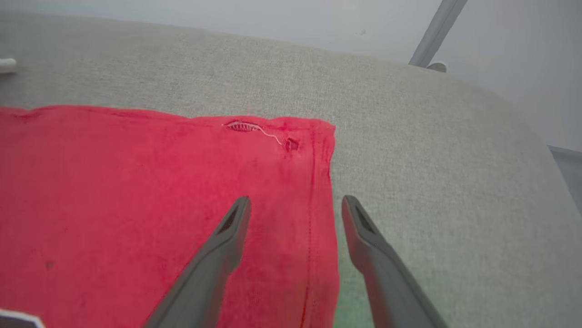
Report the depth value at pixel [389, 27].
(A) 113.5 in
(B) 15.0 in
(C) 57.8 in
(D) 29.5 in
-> (B)
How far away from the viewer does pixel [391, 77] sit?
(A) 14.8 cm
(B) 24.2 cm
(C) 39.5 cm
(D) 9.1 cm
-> (B)
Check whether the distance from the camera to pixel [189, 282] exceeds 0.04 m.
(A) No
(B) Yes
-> (B)
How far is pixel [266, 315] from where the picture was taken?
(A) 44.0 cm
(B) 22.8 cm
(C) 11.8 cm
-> (C)
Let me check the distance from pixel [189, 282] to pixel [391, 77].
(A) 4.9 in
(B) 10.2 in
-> (B)
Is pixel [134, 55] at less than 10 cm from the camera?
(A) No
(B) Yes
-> (A)
